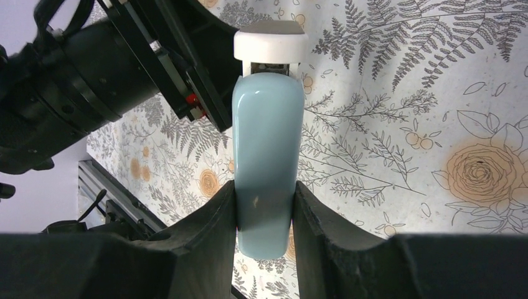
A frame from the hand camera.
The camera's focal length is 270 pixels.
The true width of the pale blue tripod leg at pixel (x=268, y=93) is 2.7 centimeters.
